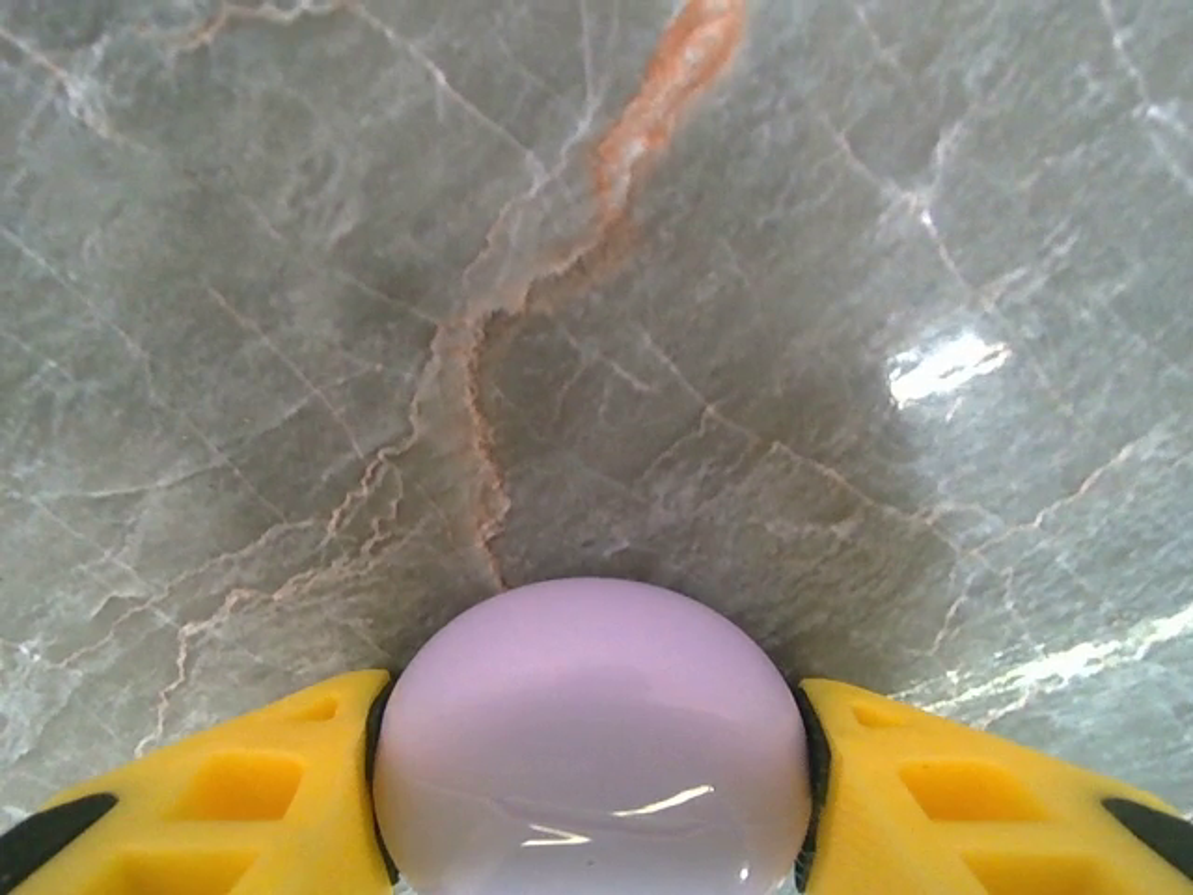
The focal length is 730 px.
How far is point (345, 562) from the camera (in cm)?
8.7
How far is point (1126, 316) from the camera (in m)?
0.072
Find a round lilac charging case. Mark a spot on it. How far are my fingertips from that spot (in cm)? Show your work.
Where the fingertips would meet: at (606, 715), depth ≈ 9.3 cm
Round lilac charging case: at (589, 737), depth ≈ 7.4 cm
Forward = object depth − fingertip depth = 7.4 − 9.3 = -1.9 cm
Right of the fingertips ≈ -0.2 cm
Down from the fingertips ≈ -0.5 cm
Straight-line distance = √(forward² + right² + down²) = √((-1.9)² + (-0.2)² + (-0.5)²) = 2.0 cm
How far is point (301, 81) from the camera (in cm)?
6.7
